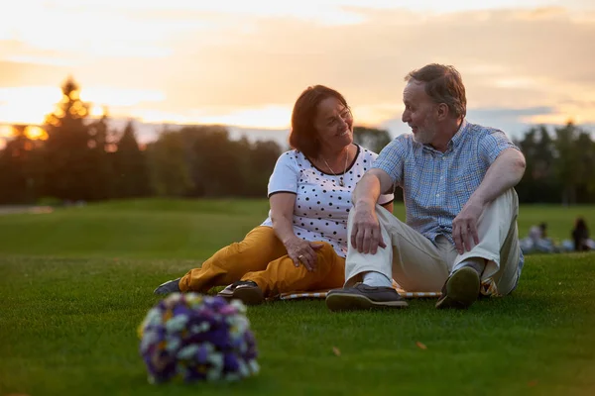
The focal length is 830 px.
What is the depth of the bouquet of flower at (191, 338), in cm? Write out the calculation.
Edge pixels: (139, 342), (256, 343)
Real size ≈ 35.8 cm
Size in the image = sqrt((256 - 139)^2 + (343 - 342)^2) = 117 px
Distance from the camera = focal length * real size / size in the image = 830 * 35.8 / 117 = 254.0 cm
